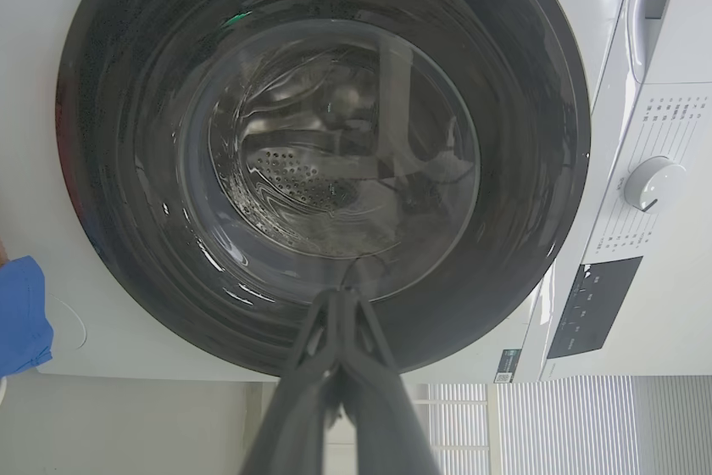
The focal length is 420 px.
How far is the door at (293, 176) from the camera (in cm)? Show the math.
Real span ≈ 48.6 cm
Edges: (64, 176), (585, 176)
Apparent span = 585 - 64 = 521 px
Depth = focal length × real span / apparent span = 420 × 48.6 / 521 = 39.2 cm
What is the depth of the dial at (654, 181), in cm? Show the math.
Real span ≈ 5.7 cm
Edges: (639, 209), (667, 158)
Apparent span = √((667 - 639)² + (209 - 158)²) = 58 px
Depth = focal length × real span / apparent span = 420 × 5.7 / 58 = 41.3 cm
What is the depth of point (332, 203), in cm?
49.0
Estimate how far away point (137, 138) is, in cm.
37.7
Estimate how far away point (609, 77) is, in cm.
36.4
